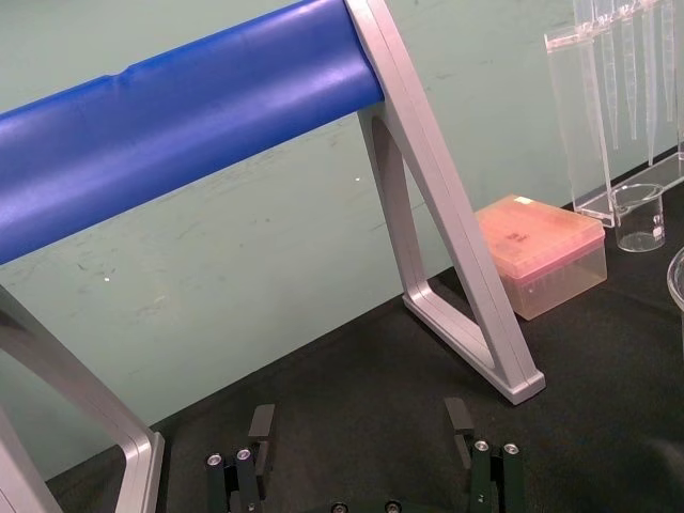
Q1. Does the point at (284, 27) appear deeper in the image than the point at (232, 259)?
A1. No

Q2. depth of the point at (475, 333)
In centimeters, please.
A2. 30.7

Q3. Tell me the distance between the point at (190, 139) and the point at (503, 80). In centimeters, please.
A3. 58.6

